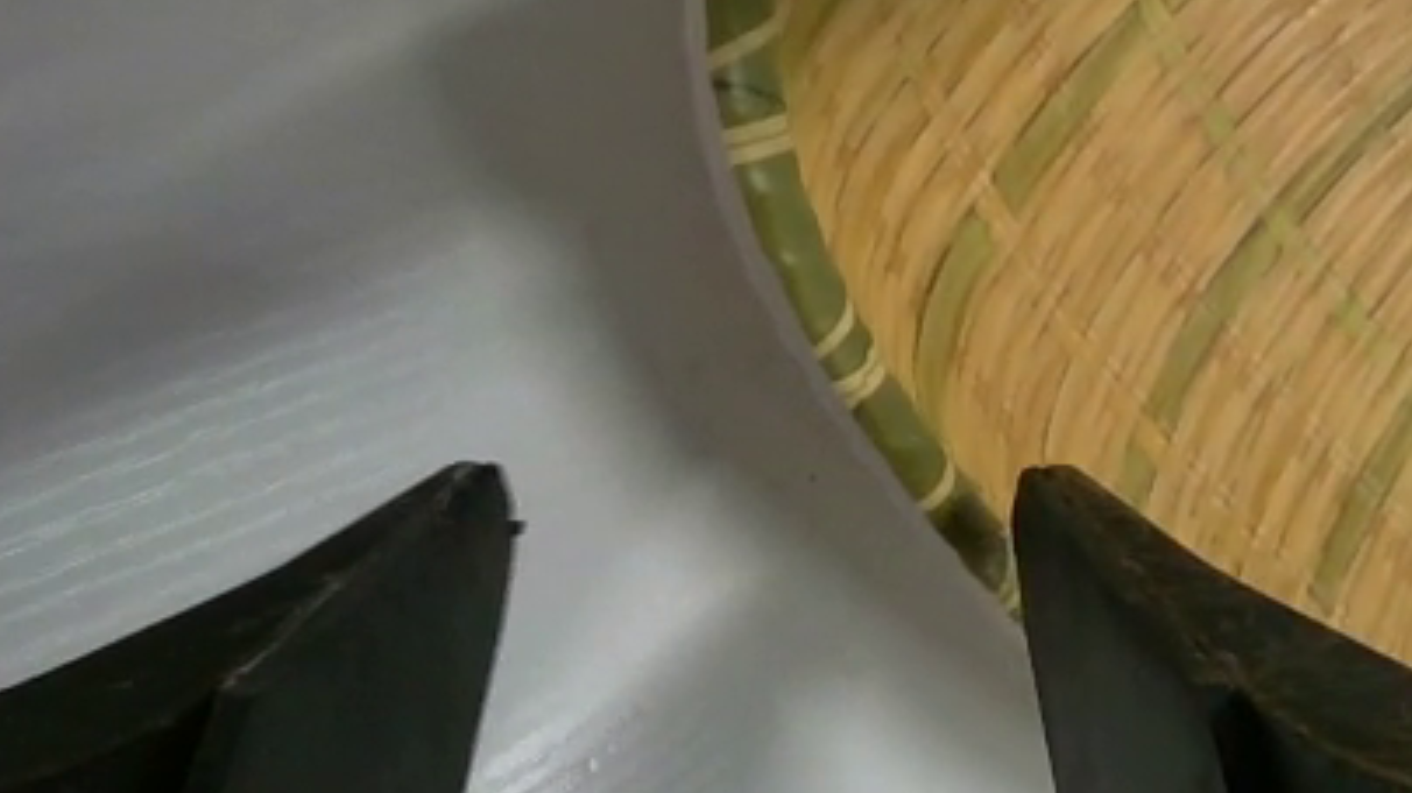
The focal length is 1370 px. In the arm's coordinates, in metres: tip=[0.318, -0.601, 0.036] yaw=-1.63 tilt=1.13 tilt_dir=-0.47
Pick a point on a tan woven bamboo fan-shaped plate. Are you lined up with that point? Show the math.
Tan woven bamboo fan-shaped plate: at (1176, 82)
Spot straight below the gripper: (676, 492)
Gap right in the image ≈ 0.086 m
Gap up in the image ≈ 0.062 m
Image right, in the arm's axes = (cos(yaw), sin(yaw)) = (cos(-1.63), sin(-1.63)) = (-0.059, -0.998)
Image up, in the arm's axes = (-sin(yaw), cos(yaw)) = (0.998, -0.059)
Move = gap right · image right + gap up · image up = 0.086 · (-0.059, -0.998) + 0.062 · (0.998, -0.059) = (0.057, -0.089) m
Goal = tip + move = (0.318, -0.601) + (0.057, -0.089) = (0.375, -0.690) m
Length of the move = √(0.057² + (-0.089)²) = 0.106 m
Lined up (within 0.02 m)? 0.106 ≥ 0.02, so no
